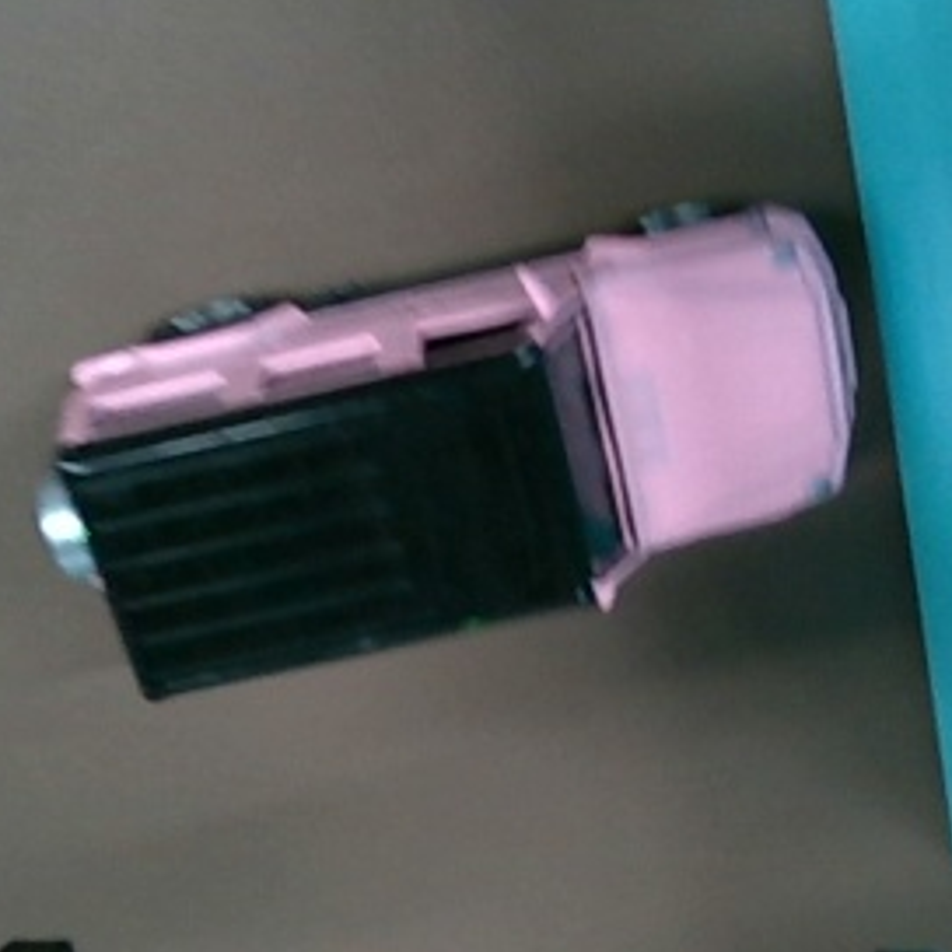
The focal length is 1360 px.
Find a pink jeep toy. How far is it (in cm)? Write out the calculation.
Location: (292, 481)
Edge pixels: (45, 530), (853, 361)
Size in the image = √((853 − 45)² + (530 − 361)²) = 825 px
Real size ≈ 13.0 cm
Depth = focal length × real size ÷ size in the image = 1360 × 13.0 ÷ 825 = 21.4 cm
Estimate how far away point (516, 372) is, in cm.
19.8
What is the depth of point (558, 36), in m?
0.22
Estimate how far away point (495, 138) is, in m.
0.23
